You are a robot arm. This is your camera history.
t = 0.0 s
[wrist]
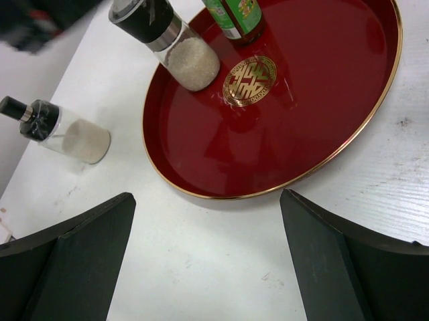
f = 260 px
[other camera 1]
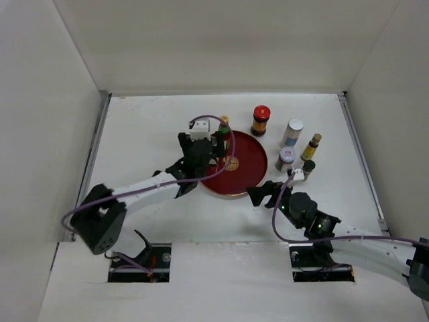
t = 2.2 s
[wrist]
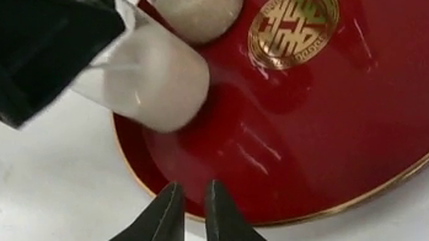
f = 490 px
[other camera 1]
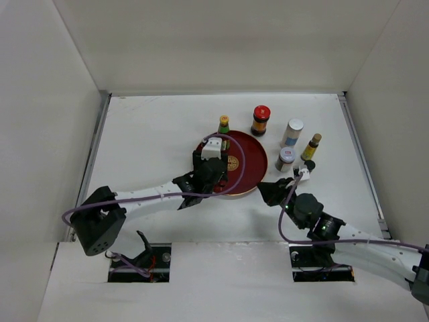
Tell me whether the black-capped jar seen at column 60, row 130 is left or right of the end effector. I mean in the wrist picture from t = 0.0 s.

Left.

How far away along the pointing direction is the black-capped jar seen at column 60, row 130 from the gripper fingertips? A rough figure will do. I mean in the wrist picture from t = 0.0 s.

19cm.

